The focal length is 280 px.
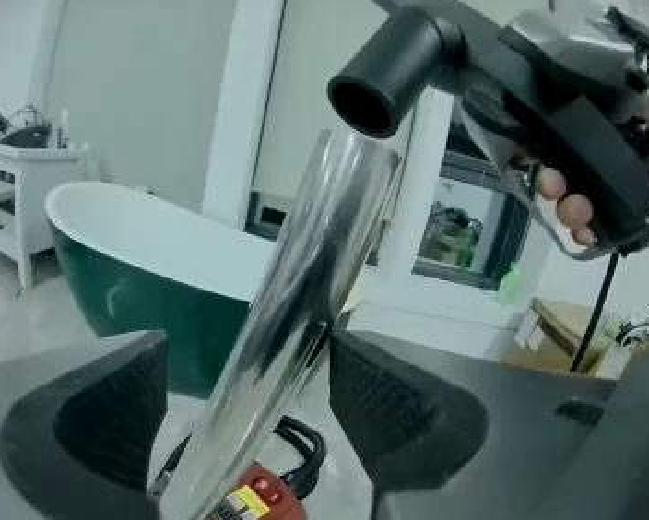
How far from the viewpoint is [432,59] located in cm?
11.0

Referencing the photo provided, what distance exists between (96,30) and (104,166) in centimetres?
100.7

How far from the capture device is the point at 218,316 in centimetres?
80.0

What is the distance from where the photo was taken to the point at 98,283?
2.219 feet

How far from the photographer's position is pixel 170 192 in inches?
56.97

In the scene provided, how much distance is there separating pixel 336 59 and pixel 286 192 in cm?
77.2

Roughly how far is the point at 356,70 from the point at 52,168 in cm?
170.2

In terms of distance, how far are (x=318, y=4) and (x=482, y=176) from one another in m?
1.342

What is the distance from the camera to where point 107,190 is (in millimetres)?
1014

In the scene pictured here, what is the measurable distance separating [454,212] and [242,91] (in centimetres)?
145.9

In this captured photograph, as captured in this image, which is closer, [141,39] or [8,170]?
[8,170]

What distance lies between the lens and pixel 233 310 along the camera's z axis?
79.7cm

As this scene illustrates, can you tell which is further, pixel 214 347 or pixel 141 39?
pixel 141 39

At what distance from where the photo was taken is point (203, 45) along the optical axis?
1.163 metres

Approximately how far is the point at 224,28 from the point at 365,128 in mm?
1681

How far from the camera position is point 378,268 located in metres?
1.631

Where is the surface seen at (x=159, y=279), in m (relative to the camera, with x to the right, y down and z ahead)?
(-0.458, 0.072, 0.706)

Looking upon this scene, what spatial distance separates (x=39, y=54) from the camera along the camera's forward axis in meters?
0.936

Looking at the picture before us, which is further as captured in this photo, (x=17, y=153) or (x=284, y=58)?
(x=284, y=58)

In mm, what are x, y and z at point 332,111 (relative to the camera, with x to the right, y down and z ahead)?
(71, -764, 1336)

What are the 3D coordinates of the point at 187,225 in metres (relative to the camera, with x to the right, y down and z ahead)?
(-0.658, -0.149, 1.231)
